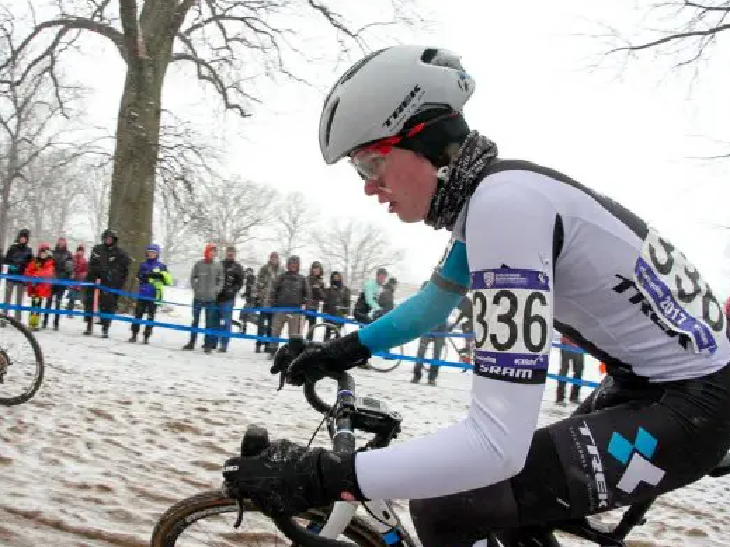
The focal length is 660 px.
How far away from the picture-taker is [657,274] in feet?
6.06

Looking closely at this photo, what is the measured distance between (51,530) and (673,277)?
318 centimetres

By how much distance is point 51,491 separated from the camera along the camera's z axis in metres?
3.86

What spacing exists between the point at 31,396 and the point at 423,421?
4.20 m

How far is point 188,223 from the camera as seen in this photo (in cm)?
1721

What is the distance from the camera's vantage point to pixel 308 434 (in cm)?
623

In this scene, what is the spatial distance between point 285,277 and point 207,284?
140cm

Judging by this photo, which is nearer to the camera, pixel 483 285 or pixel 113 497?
pixel 483 285

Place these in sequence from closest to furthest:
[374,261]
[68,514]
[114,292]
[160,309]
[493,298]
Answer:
[493,298]
[68,514]
[114,292]
[160,309]
[374,261]

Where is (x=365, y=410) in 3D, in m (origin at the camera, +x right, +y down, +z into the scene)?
(0.00, 0.41, 1.97)

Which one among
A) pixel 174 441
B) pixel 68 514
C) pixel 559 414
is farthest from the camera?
pixel 559 414

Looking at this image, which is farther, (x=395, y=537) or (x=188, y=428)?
(x=188, y=428)

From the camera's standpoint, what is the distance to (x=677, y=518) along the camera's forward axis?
511 cm

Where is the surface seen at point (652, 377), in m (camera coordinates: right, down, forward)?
(0.80, 0.29, 1.90)

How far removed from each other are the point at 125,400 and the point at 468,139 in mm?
5680

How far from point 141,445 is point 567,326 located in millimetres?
4063

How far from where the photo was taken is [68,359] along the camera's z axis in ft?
27.7

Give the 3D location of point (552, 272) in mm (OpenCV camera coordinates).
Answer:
(466, -2, 1688)

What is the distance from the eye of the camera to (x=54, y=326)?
459 inches

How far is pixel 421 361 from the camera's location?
35.3 feet

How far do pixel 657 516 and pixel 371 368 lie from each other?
687 cm

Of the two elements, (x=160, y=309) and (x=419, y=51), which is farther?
(x=160, y=309)

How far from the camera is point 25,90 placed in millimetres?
18416
